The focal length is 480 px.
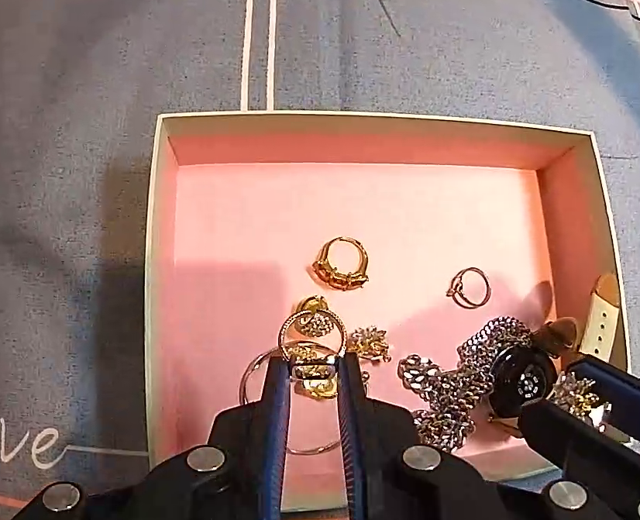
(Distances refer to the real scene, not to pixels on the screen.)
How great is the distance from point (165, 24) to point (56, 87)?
0.225 feet

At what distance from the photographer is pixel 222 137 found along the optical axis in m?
0.193

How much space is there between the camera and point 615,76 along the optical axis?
0.264 m

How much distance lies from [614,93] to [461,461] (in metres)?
0.291

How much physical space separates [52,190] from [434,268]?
7.46 inches

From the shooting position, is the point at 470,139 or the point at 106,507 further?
the point at 470,139

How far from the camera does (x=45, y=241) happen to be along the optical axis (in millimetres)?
199

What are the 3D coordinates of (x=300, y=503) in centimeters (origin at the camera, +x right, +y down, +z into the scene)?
(-0.7, 8.9, 15.8)

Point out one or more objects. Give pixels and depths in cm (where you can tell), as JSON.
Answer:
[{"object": "open box", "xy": [378, 122], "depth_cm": 18.8}, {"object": "grey-blue plaid cover", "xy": [44, 111], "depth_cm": 21.0}, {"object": "small gold sparkly ornament", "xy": [581, 395], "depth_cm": 12.0}, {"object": "white strap", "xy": [607, 313], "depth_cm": 17.3}, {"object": "silver chain", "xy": [438, 395]}, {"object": "small silver ring", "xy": [470, 284]}]

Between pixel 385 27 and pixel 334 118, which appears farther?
pixel 385 27

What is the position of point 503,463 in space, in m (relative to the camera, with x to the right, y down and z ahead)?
(0.083, 0.093, 0.191)

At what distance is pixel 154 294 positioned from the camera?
0.165 metres

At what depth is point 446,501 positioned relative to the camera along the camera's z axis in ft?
0.223

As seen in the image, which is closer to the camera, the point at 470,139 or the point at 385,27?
the point at 470,139

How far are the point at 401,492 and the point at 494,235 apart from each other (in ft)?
0.592

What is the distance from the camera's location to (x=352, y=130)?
194 mm

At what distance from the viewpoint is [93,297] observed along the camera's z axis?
0.648ft

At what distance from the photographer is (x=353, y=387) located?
0.360 feet
